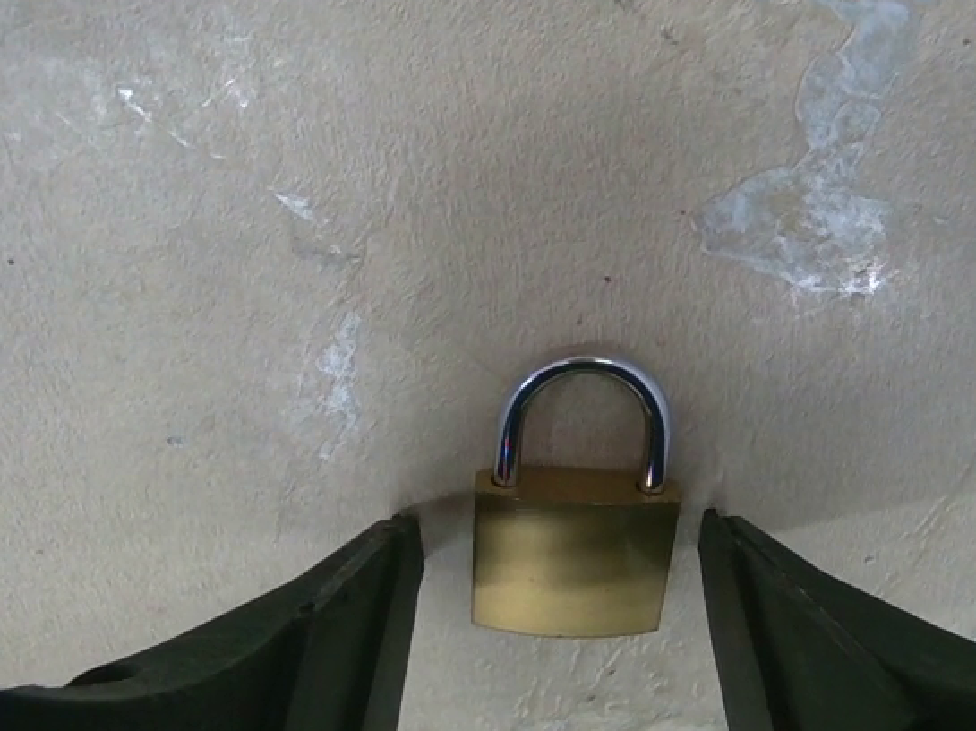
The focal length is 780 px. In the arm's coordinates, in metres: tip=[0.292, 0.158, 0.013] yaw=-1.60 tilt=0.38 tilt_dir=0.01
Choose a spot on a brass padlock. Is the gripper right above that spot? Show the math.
Brass padlock: at (572, 522)
Spot straight below the gripper: (562, 522)
Gap right in the image ≈ 0.002 m
Gap up in the image ≈ 0.006 m
Image right, in the arm's axes = (cos(yaw), sin(yaw)) = (cos(-1.60), sin(-1.60)) = (-0.029, -1.000)
Image up, in the arm's axes = (-sin(yaw), cos(yaw)) = (1.000, -0.029)
Move = gap right × image right + gap up × image up = 0.002 × (-0.029, -1.000) + 0.006 × (1.000, -0.029) = (0.006, -0.002) m
Goal = tip + move = (0.292, 0.158) + (0.006, -0.002) = (0.298, 0.156) m
Distance to move = √(0.006² + (-0.002)²) = 0.006 m
Lined up (within 0.02 m)? 0.006 < 0.02, so yes
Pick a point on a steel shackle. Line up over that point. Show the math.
Steel shackle: at (618, 369)
Spot straight below the gripper: (562, 522)
Gap right in the image ≈ 0.009 m
Gap up in the image ≈ 0.032 m
Image right, in the arm's axes = (cos(yaw), sin(yaw)) = (cos(-1.60), sin(-1.60)) = (-0.029, -1.000)
Image up, in the arm's axes = (-sin(yaw), cos(yaw)) = (1.000, -0.029)
Move = gap right × image right + gap up × image up = 0.009 × (-0.029, -1.000) + 0.032 × (1.000, -0.029) = (0.032, -0.010) m
Goal = tip + move = (0.292, 0.158) + (0.032, -0.010) = (0.324, 0.148) m
Distance to move = √(0.032² + (-0.010)²) = 0.034 m
Lined up before the move (within 0.02 m)? 0.034 ≥ 0.02, so no
